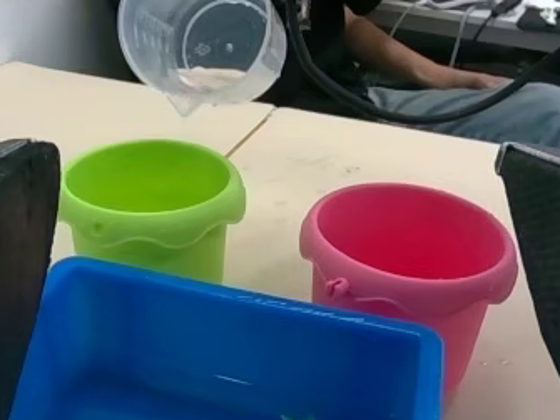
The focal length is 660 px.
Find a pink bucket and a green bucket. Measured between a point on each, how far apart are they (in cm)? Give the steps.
Pink bucket: pixel (403, 251), depth ≈ 37.5 cm
Green bucket: pixel (139, 223), depth ≈ 33.8 cm
Gap in the image plane ≈ 14.6 cm
Depth gap = 37.5 − 33.8 = 3.7 cm
Distance = √(gap in the image plane² + depth gap²) = √(14.6² + 3.7²) = 15.1 cm
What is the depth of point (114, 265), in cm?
32.1
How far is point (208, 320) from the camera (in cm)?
30.8
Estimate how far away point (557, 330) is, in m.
0.083
